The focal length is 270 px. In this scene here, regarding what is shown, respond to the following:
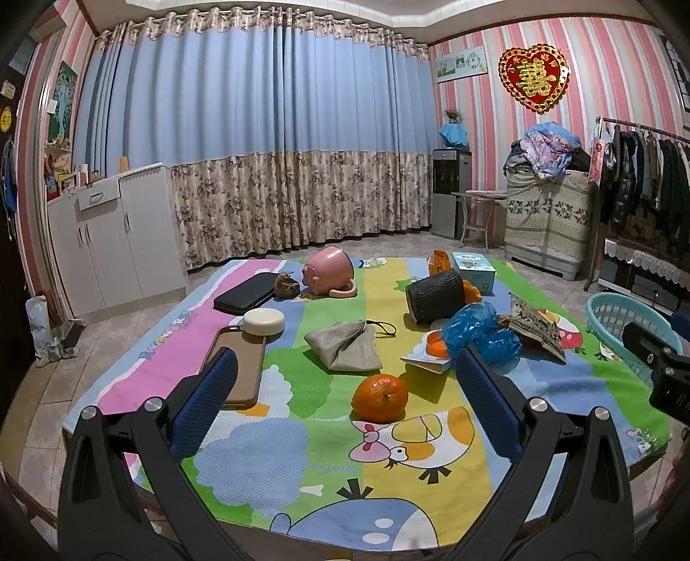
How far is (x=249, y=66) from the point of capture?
1763mm

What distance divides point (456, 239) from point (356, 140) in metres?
1.530

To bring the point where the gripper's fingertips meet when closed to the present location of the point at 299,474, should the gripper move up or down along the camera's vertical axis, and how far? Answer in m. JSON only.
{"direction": "down", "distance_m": 0.114}

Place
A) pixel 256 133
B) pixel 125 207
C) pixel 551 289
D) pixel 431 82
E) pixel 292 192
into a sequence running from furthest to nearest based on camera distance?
1. pixel 431 82
2. pixel 292 192
3. pixel 256 133
4. pixel 551 289
5. pixel 125 207

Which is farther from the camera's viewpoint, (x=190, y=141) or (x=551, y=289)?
(x=190, y=141)

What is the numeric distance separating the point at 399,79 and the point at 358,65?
0.551m

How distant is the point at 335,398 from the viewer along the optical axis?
0.800 feet

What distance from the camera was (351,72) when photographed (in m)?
2.214

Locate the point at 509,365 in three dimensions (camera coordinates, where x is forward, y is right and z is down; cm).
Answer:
(25.2, 19.1, 10.5)

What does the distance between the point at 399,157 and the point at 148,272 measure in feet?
8.762

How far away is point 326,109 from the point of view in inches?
89.01

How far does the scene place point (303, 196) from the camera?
8.021ft

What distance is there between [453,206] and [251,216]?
2.104 metres

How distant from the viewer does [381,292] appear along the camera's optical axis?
1.542 feet

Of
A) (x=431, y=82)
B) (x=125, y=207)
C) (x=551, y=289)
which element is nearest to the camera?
(x=125, y=207)

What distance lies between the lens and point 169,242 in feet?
4.765

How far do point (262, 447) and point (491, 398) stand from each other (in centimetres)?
18.4

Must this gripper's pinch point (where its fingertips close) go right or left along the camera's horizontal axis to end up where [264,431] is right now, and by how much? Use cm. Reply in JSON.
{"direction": "left", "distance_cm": 6.8}

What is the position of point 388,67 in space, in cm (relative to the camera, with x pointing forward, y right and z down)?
(235.1, 49.8, -237.2)

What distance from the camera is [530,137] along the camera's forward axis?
1597 mm

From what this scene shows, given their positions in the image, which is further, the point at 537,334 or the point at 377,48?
the point at 377,48

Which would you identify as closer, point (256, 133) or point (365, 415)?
point (365, 415)

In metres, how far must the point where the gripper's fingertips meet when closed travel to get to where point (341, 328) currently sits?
0.192

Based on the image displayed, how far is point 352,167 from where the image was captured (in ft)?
8.518

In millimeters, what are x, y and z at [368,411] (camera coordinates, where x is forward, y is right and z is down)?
(209, 20, 119)

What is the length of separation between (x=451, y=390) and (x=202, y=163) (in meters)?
2.362

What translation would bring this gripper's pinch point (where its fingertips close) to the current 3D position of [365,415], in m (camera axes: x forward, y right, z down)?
(0.080, 0.018, 0.089)
